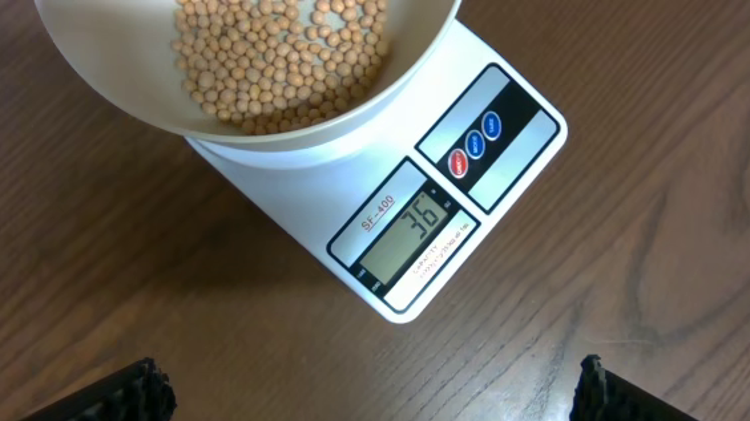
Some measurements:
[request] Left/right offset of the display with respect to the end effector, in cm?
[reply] 2.5 cm right
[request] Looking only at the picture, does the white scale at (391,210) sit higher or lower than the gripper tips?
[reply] higher
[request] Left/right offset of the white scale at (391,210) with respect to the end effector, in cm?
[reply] 0.8 cm right
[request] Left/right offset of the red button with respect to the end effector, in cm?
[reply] 4.5 cm right
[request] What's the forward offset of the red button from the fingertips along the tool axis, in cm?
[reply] ~16.7 cm
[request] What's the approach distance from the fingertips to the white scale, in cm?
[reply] ~14.9 cm
